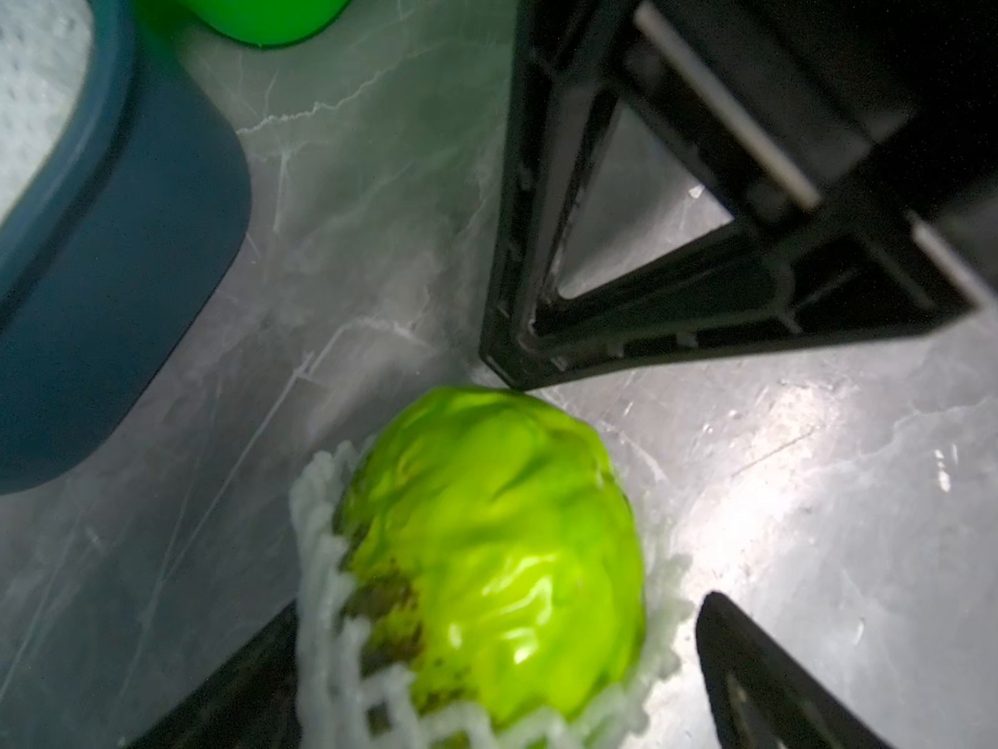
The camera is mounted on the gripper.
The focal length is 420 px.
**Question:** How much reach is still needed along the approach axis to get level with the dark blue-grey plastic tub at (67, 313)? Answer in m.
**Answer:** Roughly 0.038 m.

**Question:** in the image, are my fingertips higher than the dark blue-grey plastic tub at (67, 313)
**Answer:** No.

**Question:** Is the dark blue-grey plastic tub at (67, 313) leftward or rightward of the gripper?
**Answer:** Going by the photo, left.

